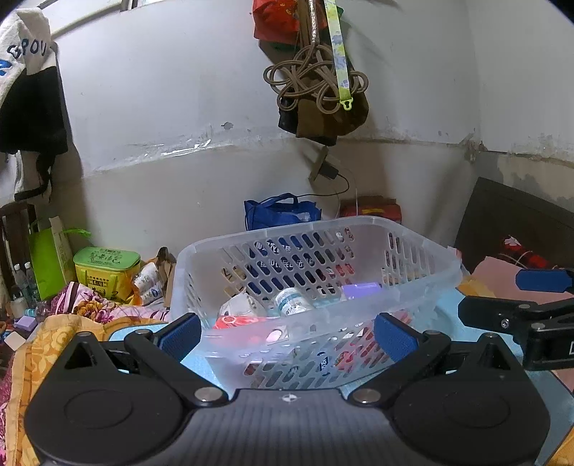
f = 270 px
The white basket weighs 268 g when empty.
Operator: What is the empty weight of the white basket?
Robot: The white basket weighs 268 g when empty.
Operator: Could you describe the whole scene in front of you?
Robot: A white slotted basket with a few containers inside stands on a cluttered table, with a blue bag behind it and a green and yellow container off to the left. Bags and a coil of rope hang on the pale wall at the back. Black gripper parts with blue pads fill the foreground.
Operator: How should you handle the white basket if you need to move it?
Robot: Grip it firmly by the rim and keep it level so the items inside don't tip or spill out.
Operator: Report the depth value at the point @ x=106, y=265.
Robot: 0.833 m
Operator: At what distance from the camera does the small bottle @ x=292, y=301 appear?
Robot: 0.324 m
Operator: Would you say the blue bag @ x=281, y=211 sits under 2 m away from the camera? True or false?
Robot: True
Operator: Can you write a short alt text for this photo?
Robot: A white plastic basket with slotted sides holds a few items on a cluttered table, with robot gripper parts in the foreground.
